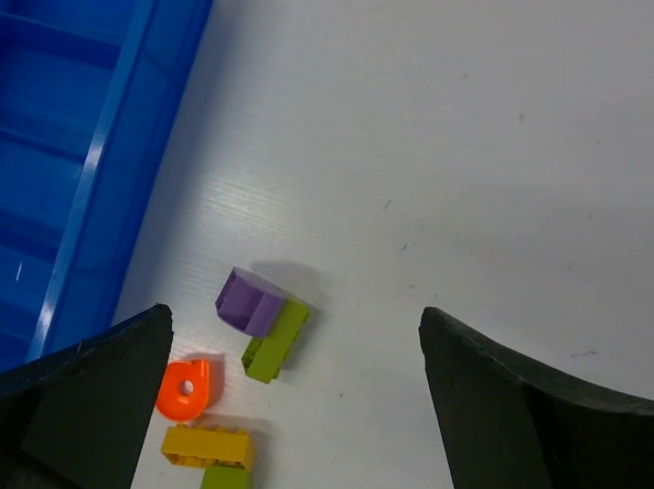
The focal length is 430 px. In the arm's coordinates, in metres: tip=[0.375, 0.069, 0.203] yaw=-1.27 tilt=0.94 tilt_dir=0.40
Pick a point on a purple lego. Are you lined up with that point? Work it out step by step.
Purple lego: pixel (250, 302)
Where the gripper would land if it went straight down: (339, 301)
Offset right in the picture ≈ -0.055 m
Offset up in the picture ≈ 0.001 m
Picture right, in the arm's axes = (cos(yaw), sin(yaw)) = (cos(-1.27), sin(-1.27)) = (0.296, -0.955)
Picture up, in the arm's axes = (-sin(yaw), cos(yaw)) = (0.955, 0.296)
Move = offset right × picture right + offset up × picture up = -0.055 × (0.296, -0.955) + 0.001 × (0.955, 0.296) = (-0.015, 0.053) m
Goal = tip + move = (0.375, 0.069) + (-0.015, 0.053) = (0.360, 0.122) m
Distance to move = √((-0.015)² + 0.053²) = 0.055 m
Lined up (within 0.02 m)? 0.055 ≥ 0.02, so no
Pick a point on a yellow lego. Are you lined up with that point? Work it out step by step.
Yellow lego: pixel (196, 446)
Where the gripper would land if it went straight down: (339, 301)
Offset right in the picture ≈ -0.104 m
Offset up in the picture ≈ -0.107 m
Picture right, in the arm's axes = (cos(yaw), sin(yaw)) = (cos(-1.27), sin(-1.27)) = (0.296, -0.955)
Picture up, in the arm's axes = (-sin(yaw), cos(yaw)) = (0.955, 0.296)
Move = offset right × picture right + offset up × picture up = -0.104 × (0.296, -0.955) + (-0.107) × (0.955, 0.296) = (-0.133, 0.068) m
Goal = tip + move = (0.375, 0.069) + (-0.133, 0.068) = (0.242, 0.137) m
Distance to move = √((-0.133)² + 0.068²) = 0.149 m
Lined up (within 0.02 m)? 0.149 ≥ 0.02, so no
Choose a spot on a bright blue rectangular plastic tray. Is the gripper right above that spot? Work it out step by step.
Bright blue rectangular plastic tray: pixel (66, 87)
Where the gripper would land if it went straight down: (339, 301)
Offset right in the picture ≈ -0.234 m
Offset up in the picture ≈ 0.185 m
Picture right, in the arm's axes = (cos(yaw), sin(yaw)) = (cos(-1.27), sin(-1.27)) = (0.296, -0.955)
Picture up, in the arm's axes = (-sin(yaw), cos(yaw)) = (0.955, 0.296)
Move = offset right × picture right + offset up × picture up = -0.234 × (0.296, -0.955) + 0.185 × (0.955, 0.296) = (0.107, 0.278) m
Goal = tip + move = (0.375, 0.069) + (0.107, 0.278) = (0.482, 0.347) m
Distance to move = √(0.107² + 0.278²) = 0.298 m
Lined up (within 0.02 m)? 0.298 ≥ 0.02, so no
